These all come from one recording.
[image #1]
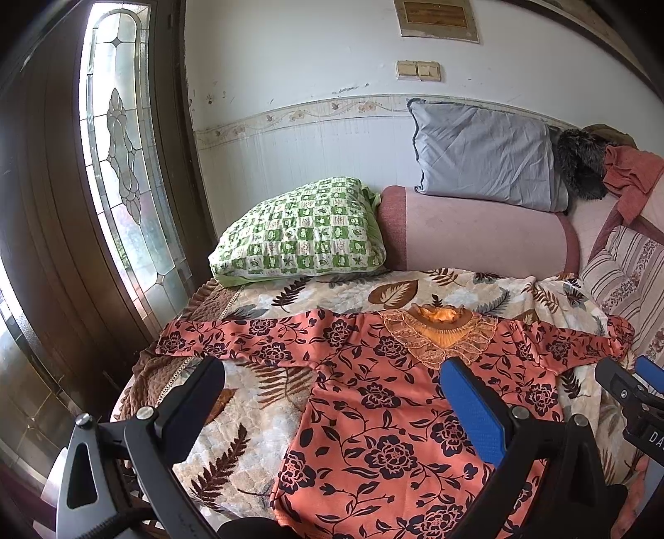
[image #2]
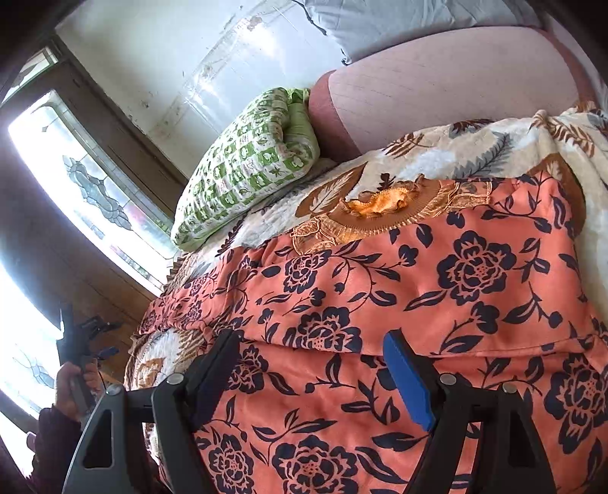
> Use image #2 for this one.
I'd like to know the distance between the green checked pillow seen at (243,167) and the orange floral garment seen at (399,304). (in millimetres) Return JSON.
{"answer_mm": 450}
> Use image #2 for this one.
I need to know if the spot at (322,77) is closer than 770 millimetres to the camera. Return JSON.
{"answer": true}
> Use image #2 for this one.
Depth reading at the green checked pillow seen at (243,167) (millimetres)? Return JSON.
{"answer_mm": 481}
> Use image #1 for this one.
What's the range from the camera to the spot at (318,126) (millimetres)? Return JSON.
{"answer_mm": 903}
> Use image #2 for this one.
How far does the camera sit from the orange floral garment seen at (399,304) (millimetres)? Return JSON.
{"answer_mm": 184}
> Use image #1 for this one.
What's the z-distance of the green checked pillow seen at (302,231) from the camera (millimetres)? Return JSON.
{"answer_mm": 699}
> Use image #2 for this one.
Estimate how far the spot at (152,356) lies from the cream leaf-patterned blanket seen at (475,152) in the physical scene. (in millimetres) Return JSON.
{"answer_mm": 735}
